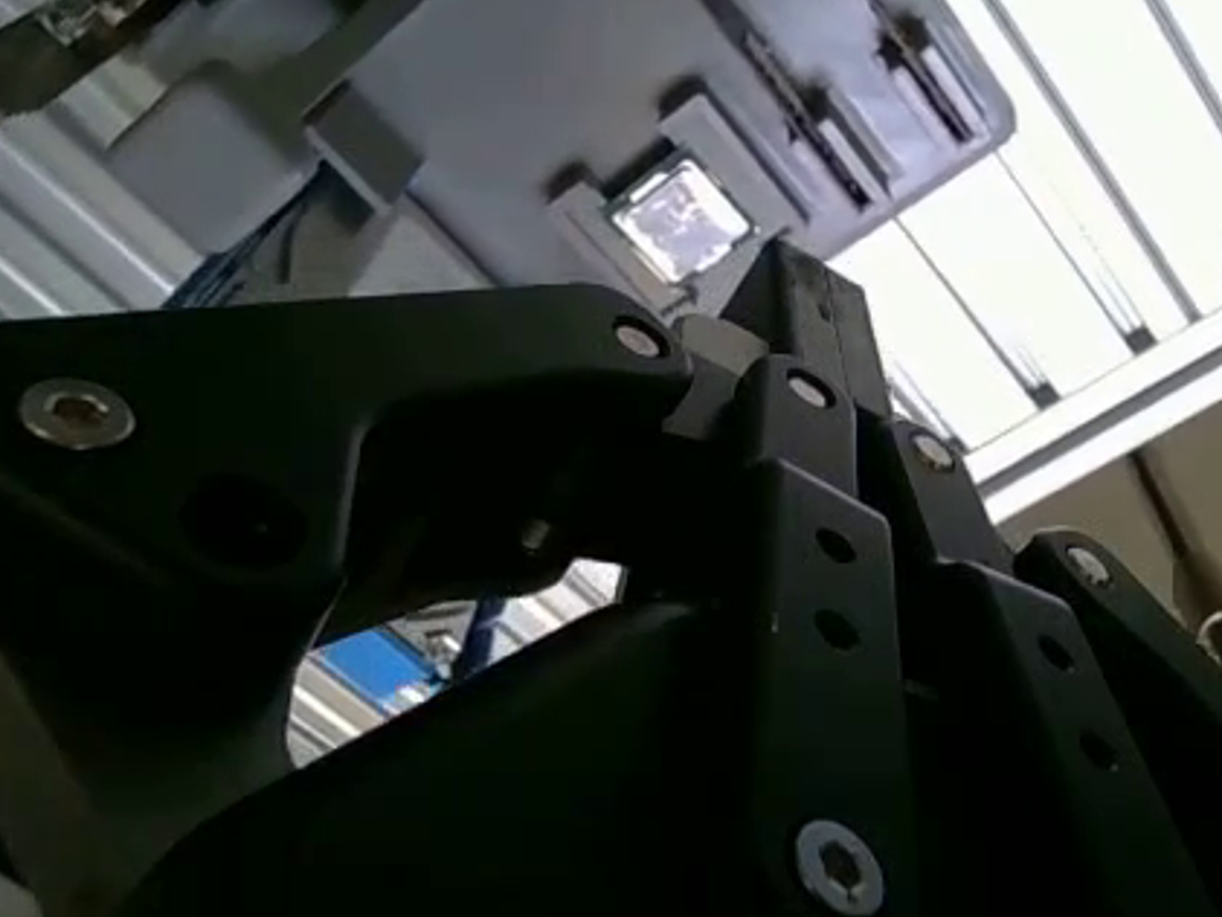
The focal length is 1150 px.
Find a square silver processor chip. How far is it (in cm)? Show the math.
Position in the image: (674, 216)
Edges: (644, 180), (718, 262)
Size in the image = sqrt((718 - 644)^2 + (262 - 180)^2) = 110 px
Real size ≈ 3.5 cm
Depth = focal length * real size / size in the image = 1150 * 3.5 / 110 = 36.6 cm
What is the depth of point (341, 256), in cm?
32.3
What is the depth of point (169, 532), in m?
0.07
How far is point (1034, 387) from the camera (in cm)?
42.1
